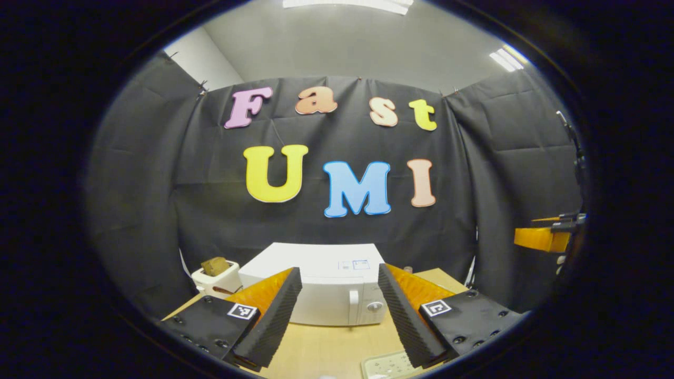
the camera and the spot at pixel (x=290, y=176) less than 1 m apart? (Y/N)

Y

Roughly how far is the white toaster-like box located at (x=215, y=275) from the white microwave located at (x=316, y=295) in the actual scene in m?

Close to 0.430 m.

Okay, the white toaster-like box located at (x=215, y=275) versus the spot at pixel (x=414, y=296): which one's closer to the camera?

The spot at pixel (x=414, y=296) sits closer.

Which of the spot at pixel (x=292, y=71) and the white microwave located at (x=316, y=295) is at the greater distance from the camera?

My answer is the spot at pixel (x=292, y=71).

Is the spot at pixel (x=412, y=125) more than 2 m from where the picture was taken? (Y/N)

N

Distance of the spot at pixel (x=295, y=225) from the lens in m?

About 0.813 m from the camera.

